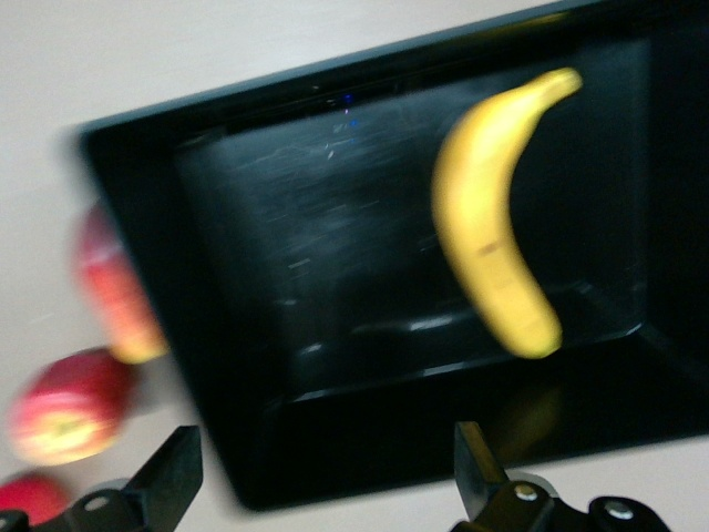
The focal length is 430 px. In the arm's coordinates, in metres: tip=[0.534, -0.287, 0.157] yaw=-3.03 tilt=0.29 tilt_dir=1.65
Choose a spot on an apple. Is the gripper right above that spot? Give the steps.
Apple: pixel (67, 405)
Going straight down, the gripper lands at: (344, 274)
Gap right in the picture ≈ -0.190 m
Gap up in the picture ≈ -0.068 m
Picture right, in the arm's axes = (cos(yaw), sin(yaw)) = (cos(-3.03), sin(-3.03)) = (-0.994, -0.111)
Picture up, in the arm's axes = (-sin(yaw), cos(yaw)) = (0.111, -0.994)
Move = gap right × picture right + gap up × picture up = -0.190 × (-0.994, -0.111) + (-0.068) × (0.111, -0.994) = (0.181, 0.089) m
Goal = tip + move = (0.534, -0.287) + (0.181, 0.089) = (0.715, -0.198) m
Distance to move = √(0.181² + 0.089²) = 0.202 m
Lined up (within 0.02 m)? 0.202 ≥ 0.02, so no
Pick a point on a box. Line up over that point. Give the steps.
Box: pixel (332, 254)
Going straight down, the gripper lands at: (344, 274)
Gap right in the picture ≈ -0.008 m
Gap up in the picture ≈ 0.016 m
Picture right, in the arm's axes = (cos(yaw), sin(yaw)) = (cos(-3.03), sin(-3.03)) = (-0.994, -0.111)
Picture up, in the arm's axes = (-sin(yaw), cos(yaw)) = (0.111, -0.994)
Move = gap right × picture right + gap up × picture up = -0.008 × (-0.994, -0.111) + 0.016 × (0.111, -0.994) = (0.010, -0.015) m
Goal = tip + move = (0.534, -0.287) + (0.010, -0.015) = (0.544, -0.302) m
Distance to move = √(0.010² + (-0.015)²) = 0.018 m
Already lined up (within 0.02 m)? 0.018 < 0.02, so yes
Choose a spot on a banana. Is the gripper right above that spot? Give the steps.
Banana: pixel (493, 211)
Going straight down, the gripper lands at: (344, 274)
Gap right in the picture ≈ 0.095 m
Gap up in the picture ≈ 0.054 m
Picture right, in the arm's axes = (cos(yaw), sin(yaw)) = (cos(-3.03), sin(-3.03)) = (-0.994, -0.111)
Picture up, in the arm's axes = (-sin(yaw), cos(yaw)) = (0.111, -0.994)
Move = gap right × picture right + gap up × picture up = 0.095 × (-0.994, -0.111) + 0.054 × (0.111, -0.994) = (-0.088, -0.064) m
Goal = tip + move = (0.534, -0.287) + (-0.088, -0.064) = (0.446, -0.351) m
Distance to move = √((-0.088)² + (-0.064)²) = 0.109 m
Lined up (within 0.02 m)? 0.109 ≥ 0.02, so no
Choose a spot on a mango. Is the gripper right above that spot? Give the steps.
Mango: pixel (110, 289)
Going straight down, the gripper lands at: (344, 274)
Gap right in the picture ≈ -0.141 m
Gap up in the picture ≈ 0.015 m (measured in the arm's xy plane; from this camera angle, the point appears below the landing spot)
Picture right, in the arm's axes = (cos(yaw), sin(yaw)) = (cos(-3.03), sin(-3.03)) = (-0.994, -0.111)
Picture up, in the arm's axes = (-sin(yaw), cos(yaw)) = (0.111, -0.994)
Move = gap right × picture right + gap up × picture up = -0.141 × (-0.994, -0.111) + 0.015 × (0.111, -0.994) = (0.142, 0.001) m
Goal = tip + move = (0.534, -0.287) + (0.142, 0.001) = (0.676, -0.286) m
Distance to move = √(0.142² + 0.001²) = 0.142 m
Lined up (within 0.02 m)? 0.142 ≥ 0.02, so no
